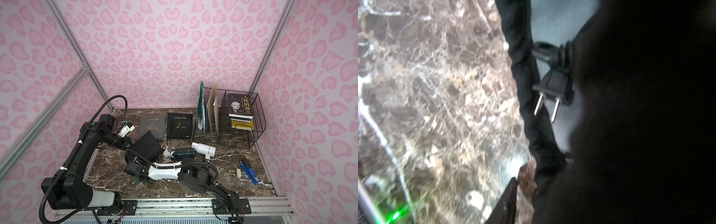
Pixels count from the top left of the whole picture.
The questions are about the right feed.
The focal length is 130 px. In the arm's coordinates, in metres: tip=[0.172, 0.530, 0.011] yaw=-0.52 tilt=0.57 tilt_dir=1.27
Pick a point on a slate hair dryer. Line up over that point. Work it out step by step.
Slate hair dryer: at (551, 23)
Where the gripper would land: (536, 183)
Error right in the image ≈ 0.011 m
Error up in the image ≈ 0.123 m
Image right, in the arm's axes = (cos(yaw), sin(yaw)) = (cos(-0.52), sin(-0.52)) = (0.868, -0.497)
Image up, in the arm's axes = (-sin(yaw), cos(yaw)) = (0.497, 0.868)
Move = error right · image right + error up · image up = 0.011 · (0.868, -0.497) + 0.123 · (0.497, 0.868) = (0.071, 0.101) m
Goal = tip + move = (0.172, 0.530) + (0.071, 0.101) = (0.243, 0.631) m
Distance to move = √(0.071² + 0.101²) = 0.123 m
Already lined up (within 0.02 m)? 0.123 ≥ 0.02, so no
